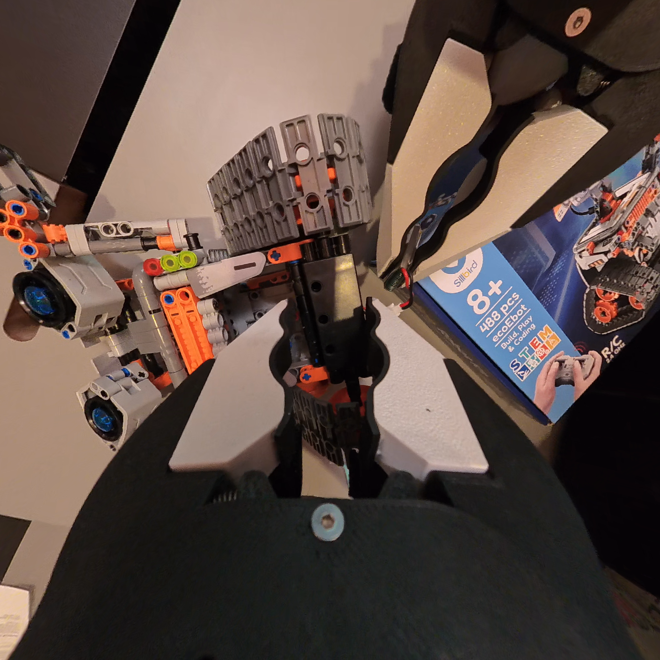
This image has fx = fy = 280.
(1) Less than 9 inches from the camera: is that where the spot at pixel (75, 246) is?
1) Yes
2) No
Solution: 1
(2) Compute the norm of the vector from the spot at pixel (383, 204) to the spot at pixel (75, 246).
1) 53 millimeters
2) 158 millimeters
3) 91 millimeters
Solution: 2
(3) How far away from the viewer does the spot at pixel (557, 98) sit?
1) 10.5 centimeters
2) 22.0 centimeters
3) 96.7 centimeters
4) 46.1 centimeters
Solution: 1
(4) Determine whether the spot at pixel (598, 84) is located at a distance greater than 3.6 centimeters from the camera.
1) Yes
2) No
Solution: 1
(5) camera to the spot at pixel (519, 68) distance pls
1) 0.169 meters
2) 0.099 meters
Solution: 2
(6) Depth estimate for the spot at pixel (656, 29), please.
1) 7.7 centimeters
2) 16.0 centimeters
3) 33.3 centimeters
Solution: 1
